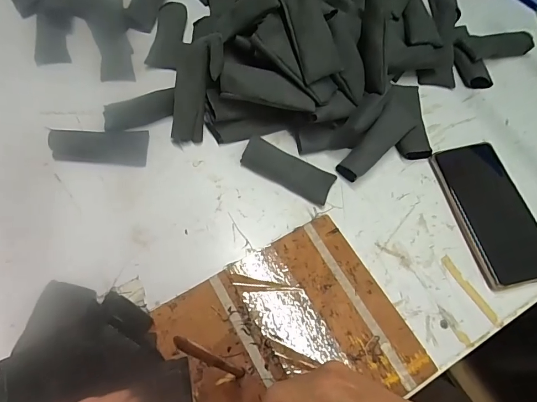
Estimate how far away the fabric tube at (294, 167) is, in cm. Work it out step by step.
Edge pixels: (244, 149), (328, 192)
Actual size ≈ 10.3 cm
Size in the image = √((328 − 244)² + (192 − 149)²) = 94 px
Focal length ≈ 380 px
Distance = focal length × actual size / size in the image = 380 × 10.3 / 94 = 41.6 cm
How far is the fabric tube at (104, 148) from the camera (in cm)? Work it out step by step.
Edge pixels: (49, 147), (148, 148)
Actual size ≈ 11.3 cm
Size in the image = √((148 − 49)² + (148 − 147)²) = 99 px
Distance = focal length × actual size / size in the image = 380 × 11.3 / 99 = 43.4 cm
